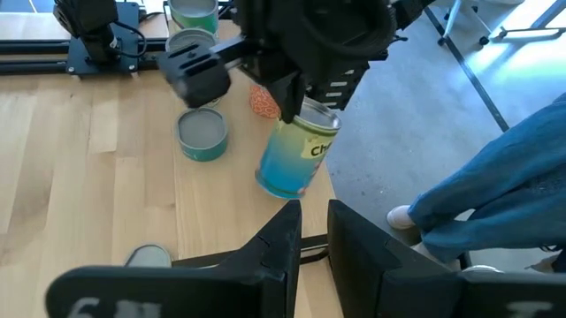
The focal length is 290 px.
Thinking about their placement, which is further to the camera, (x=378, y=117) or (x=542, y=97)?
(x=542, y=97)

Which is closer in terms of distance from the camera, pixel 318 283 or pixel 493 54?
pixel 318 283

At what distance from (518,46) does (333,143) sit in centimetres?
188.7

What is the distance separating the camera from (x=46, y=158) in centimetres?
48.5

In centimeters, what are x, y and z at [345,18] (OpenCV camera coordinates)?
(3.5, -8.3, 16.6)

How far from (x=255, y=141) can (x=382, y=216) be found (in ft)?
3.578

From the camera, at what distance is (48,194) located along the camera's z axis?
0.458 metres

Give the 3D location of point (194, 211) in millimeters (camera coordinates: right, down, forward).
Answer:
(-108, 59, 338)

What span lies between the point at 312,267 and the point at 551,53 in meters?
2.857

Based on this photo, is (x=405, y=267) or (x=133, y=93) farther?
(x=133, y=93)

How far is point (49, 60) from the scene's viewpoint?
0.567m

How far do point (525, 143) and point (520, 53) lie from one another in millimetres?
2003

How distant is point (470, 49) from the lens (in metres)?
2.071

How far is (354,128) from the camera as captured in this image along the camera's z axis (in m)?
1.546

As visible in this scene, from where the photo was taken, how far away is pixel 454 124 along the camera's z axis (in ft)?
5.527

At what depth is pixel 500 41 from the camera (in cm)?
217.0

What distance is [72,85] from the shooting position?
0.564m

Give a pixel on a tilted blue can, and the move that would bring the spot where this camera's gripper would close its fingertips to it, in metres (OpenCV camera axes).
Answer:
(296,159), offset (0.002, -0.022, 0.195)
